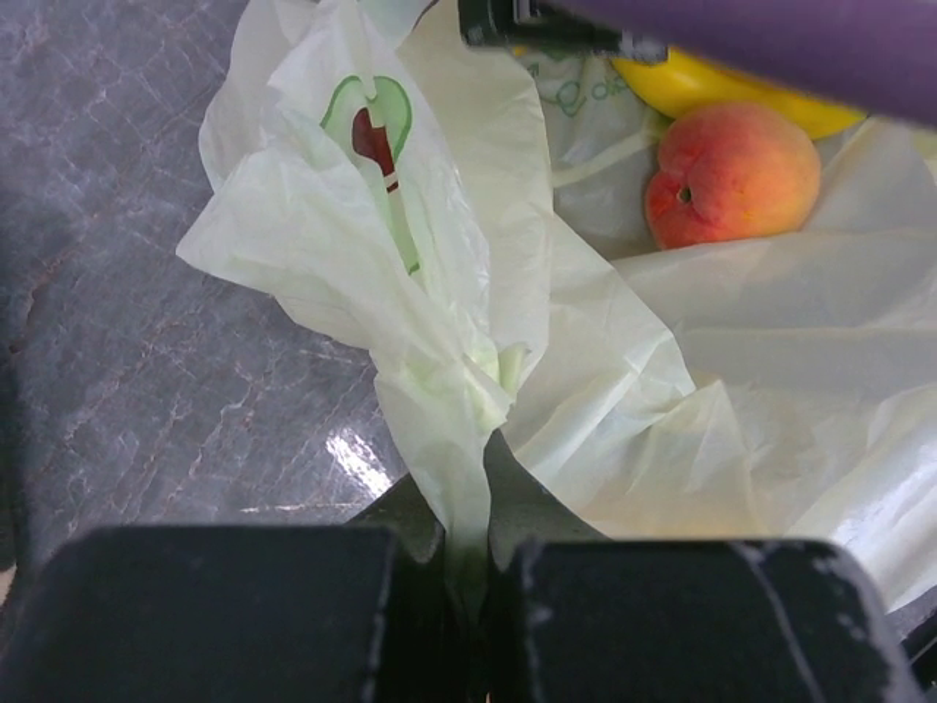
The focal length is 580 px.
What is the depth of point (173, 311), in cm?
29.9
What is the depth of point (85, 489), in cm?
29.9
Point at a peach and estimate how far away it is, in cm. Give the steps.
Location: (737, 176)
Endpoints: (722, 104), (739, 238)
Size in the image = √((739 - 722)² + (238 - 104)²) = 135 px
Physical size ≈ 6.4 cm
Depth = focal length × physical size / size in the image = 580 × 6.4 / 135 = 27.5 cm
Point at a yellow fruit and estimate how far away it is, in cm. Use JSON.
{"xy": [675, 87], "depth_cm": 28.8}
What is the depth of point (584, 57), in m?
0.309
